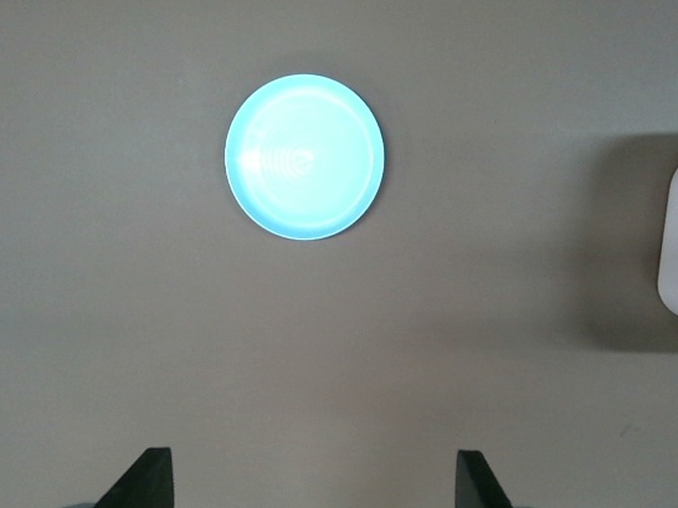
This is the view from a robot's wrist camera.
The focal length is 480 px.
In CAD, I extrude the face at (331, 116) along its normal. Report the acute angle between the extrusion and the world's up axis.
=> About 3°.
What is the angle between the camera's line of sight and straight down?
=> About 8°.
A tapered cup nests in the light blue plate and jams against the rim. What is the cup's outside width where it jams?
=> About 17 cm.
